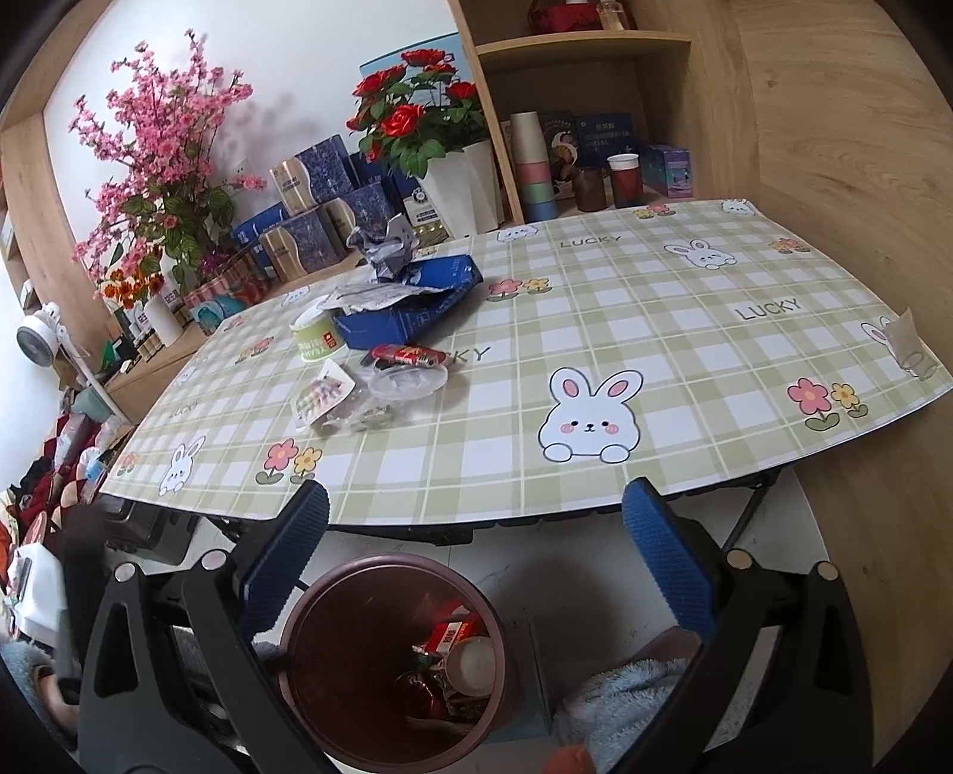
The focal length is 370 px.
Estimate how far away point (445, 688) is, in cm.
38.5
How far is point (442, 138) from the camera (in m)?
0.553
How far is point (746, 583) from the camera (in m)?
0.055
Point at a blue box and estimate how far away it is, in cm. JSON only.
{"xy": [398, 323], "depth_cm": 35.0}
